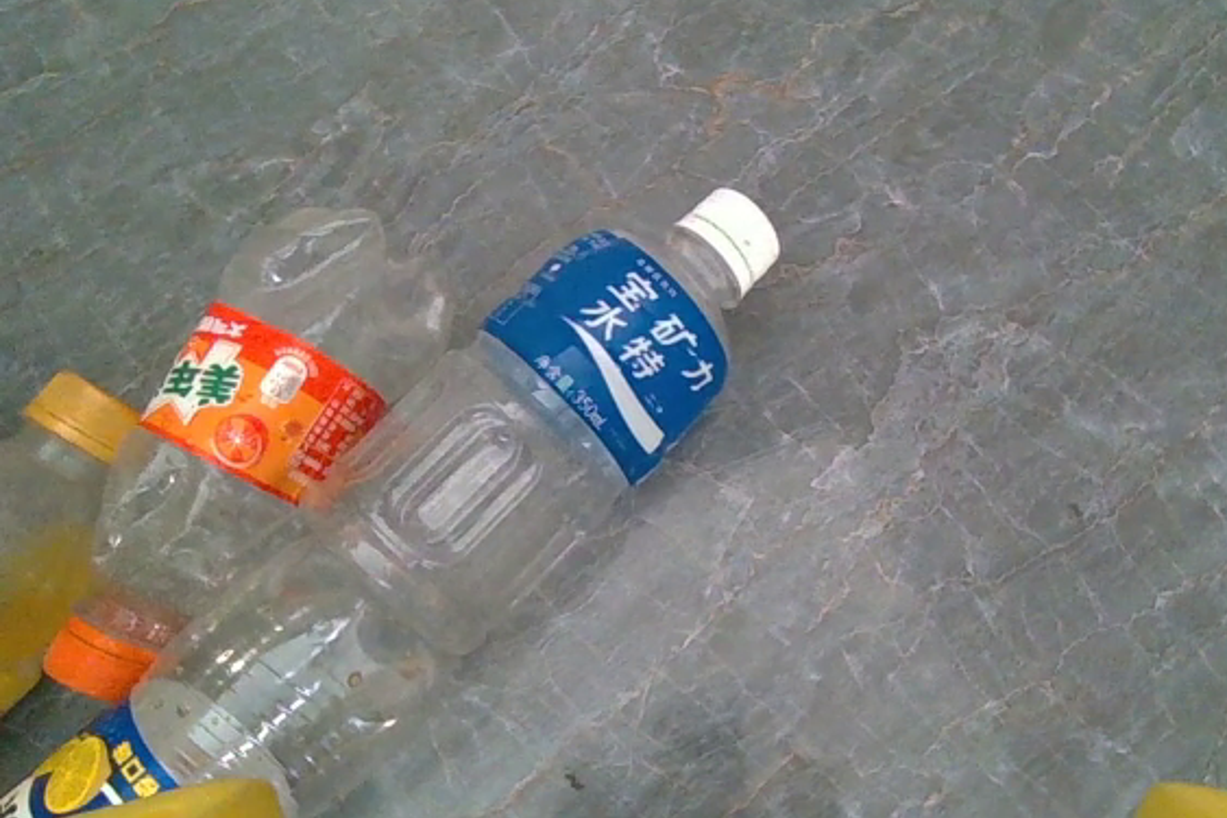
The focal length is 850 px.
Query: Hey, how wide's the orange-labelled bottle seen at x=251, y=402?
A) 16.1 centimetres
B) 5.0 centimetres
C) 9.0 centimetres
Result: B) 5.0 centimetres
Query: Please determine how far apart the blue-labelled bottle seen at x=548, y=422 and the orange-labelled bottle seen at x=251, y=402 are.
A) 37.7 centimetres
B) 17.6 centimetres
C) 8.2 centimetres
Result: C) 8.2 centimetres
Query: Checking: how far is the blue-labelled bottle seen at x=548, y=422 from my camera right now?
A) 45.7 centimetres
B) 23.2 centimetres
Result: B) 23.2 centimetres
Query: Okay, and how long is the orange-labelled bottle seen at x=251, y=402?
A) 9.2 centimetres
B) 15.1 centimetres
C) 5.6 centimetres
D) 3.4 centimetres
Result: B) 15.1 centimetres
Query: What's the z-distance of the orange-labelled bottle seen at x=251, y=402 from the camera?
A) 143.2 centimetres
B) 78.0 centimetres
C) 23.2 centimetres
D) 42.5 centimetres
Result: C) 23.2 centimetres
